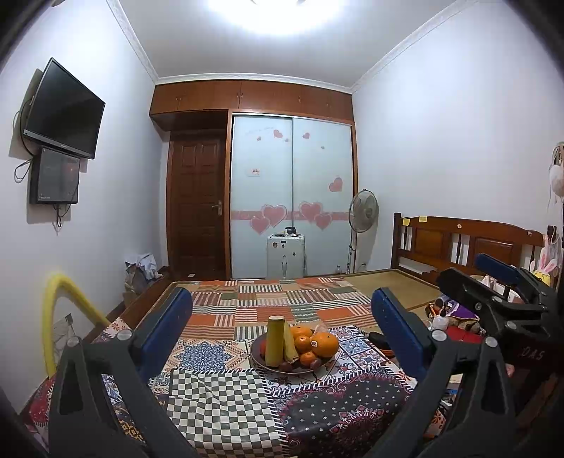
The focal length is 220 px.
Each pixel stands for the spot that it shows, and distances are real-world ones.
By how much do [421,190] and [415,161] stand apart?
0.852ft

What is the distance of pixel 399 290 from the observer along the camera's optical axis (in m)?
1.282

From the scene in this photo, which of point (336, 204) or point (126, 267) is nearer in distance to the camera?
point (126, 267)

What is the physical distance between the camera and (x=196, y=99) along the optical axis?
6.889 ft

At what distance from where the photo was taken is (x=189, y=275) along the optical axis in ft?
9.090

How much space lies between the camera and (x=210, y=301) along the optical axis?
1180 mm

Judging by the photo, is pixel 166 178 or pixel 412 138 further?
pixel 166 178

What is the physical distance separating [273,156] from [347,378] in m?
2.322

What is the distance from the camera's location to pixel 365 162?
236.4 cm

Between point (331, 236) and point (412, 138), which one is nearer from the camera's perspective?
point (412, 138)

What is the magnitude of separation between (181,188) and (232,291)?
79.93 inches

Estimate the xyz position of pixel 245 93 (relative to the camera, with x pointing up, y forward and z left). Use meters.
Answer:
(1.606, 2.206, 0.440)

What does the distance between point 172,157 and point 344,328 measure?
305.2cm

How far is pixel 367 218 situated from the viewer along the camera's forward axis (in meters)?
2.053

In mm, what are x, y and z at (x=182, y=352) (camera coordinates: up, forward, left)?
(-314, 438, 252)

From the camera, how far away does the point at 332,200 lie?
2.517m

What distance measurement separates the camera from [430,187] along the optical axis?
1.383 meters
